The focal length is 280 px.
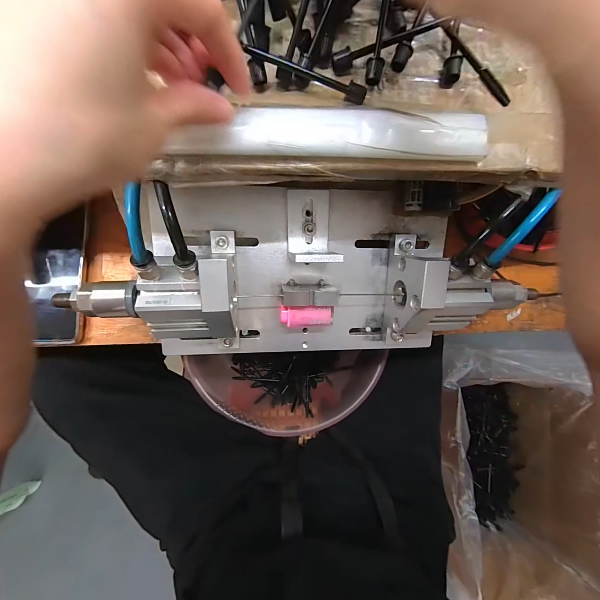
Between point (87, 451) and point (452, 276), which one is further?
point (87, 451)

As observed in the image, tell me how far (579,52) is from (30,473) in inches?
54.75

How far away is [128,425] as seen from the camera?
37.3 centimetres

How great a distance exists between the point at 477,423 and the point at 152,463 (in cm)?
87.5

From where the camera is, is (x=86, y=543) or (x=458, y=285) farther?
(x=86, y=543)

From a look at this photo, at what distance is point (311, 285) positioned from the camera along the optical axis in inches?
10.80

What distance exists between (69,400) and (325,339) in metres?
0.323

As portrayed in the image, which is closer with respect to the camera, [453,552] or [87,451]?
[87,451]

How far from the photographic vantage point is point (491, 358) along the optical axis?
65.1 cm

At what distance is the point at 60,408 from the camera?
34.2cm

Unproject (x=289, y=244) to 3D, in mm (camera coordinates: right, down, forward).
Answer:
(-9, -51, 257)

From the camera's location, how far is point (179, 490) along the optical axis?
1.240ft

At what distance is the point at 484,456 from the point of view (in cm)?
83.5

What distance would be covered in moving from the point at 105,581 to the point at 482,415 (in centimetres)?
148.7

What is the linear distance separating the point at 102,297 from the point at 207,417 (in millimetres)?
262

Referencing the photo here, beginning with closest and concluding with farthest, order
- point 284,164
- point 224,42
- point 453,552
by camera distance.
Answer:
point 224,42 → point 284,164 → point 453,552

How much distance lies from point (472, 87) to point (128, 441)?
506 mm

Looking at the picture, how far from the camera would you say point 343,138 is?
0.166m

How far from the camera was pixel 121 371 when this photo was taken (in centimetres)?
36.4

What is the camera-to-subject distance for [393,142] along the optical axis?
0.167 m

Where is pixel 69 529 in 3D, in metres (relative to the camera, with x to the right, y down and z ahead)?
(-0.856, 0.848, 1.046)

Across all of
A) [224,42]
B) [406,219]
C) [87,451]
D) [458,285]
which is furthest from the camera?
[87,451]

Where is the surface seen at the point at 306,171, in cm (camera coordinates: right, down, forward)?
(0.4, -8.1, 17.7)
